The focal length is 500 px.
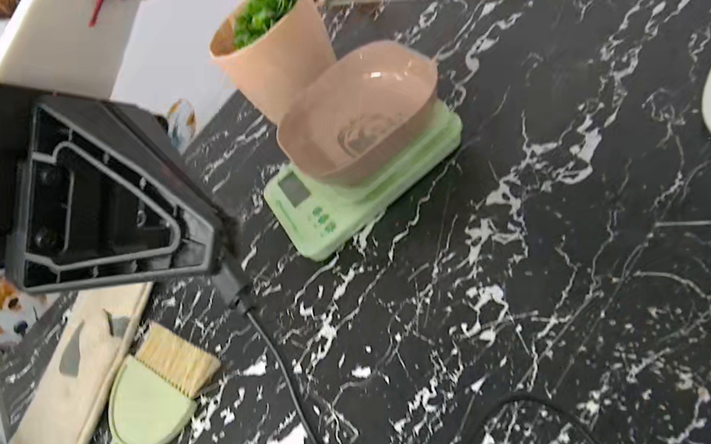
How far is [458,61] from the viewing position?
0.55 m

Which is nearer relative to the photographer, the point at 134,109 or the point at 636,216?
the point at 134,109

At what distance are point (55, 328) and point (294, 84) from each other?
0.43 meters

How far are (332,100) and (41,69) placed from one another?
36.2cm

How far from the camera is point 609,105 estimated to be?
0.43 m

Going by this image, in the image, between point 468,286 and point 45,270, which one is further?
point 468,286

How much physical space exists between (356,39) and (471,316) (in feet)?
1.43

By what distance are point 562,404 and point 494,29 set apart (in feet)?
1.22

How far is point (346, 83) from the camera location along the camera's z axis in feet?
1.67

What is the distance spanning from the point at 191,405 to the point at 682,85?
17.77 inches

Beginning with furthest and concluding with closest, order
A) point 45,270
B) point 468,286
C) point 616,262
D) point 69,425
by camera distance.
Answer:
point 69,425
point 468,286
point 616,262
point 45,270

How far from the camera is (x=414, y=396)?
352mm

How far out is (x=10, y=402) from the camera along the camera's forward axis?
56.0cm

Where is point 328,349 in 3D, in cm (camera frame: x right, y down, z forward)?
(-2.5, 9.5, 40.4)

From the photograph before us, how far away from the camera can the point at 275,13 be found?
1.761 ft

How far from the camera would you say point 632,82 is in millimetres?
431

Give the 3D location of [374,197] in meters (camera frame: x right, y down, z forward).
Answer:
(0.013, -0.021, 0.450)

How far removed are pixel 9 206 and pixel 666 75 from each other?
450mm

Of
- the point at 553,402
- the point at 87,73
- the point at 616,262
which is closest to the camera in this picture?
the point at 87,73

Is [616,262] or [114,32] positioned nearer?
[114,32]

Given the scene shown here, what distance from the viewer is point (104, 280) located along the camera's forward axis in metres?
0.15

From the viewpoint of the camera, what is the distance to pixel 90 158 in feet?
0.47

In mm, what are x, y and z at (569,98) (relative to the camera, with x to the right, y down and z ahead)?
(172, -97, 449)
